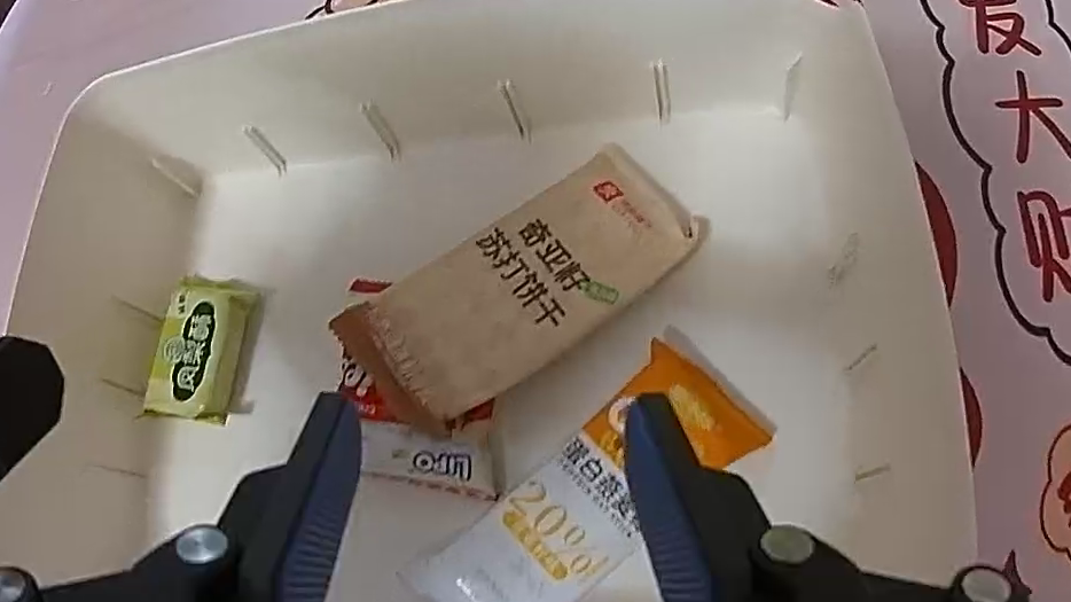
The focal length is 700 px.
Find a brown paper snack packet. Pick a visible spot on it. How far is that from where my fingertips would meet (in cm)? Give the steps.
Where the fingertips would meet: pixel (496, 420), depth ≈ 12.9 cm
Brown paper snack packet: pixel (460, 330), depth ≈ 24.1 cm
Forward = object depth − fingertip depth = 24.1 − 12.9 = 11.2 cm
Right of the fingertips ≈ -1.2 cm
Down from the fingertips ≈ -0.1 cm
Distance = √(forward² + right² + down²) = √(11.2² + (-1.2)² + (-0.1)²) = 11.3 cm
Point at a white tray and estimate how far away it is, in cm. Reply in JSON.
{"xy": [778, 139], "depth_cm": 26.2}
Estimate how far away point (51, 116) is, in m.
0.42
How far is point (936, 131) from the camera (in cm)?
24.8
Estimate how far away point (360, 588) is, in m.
0.23
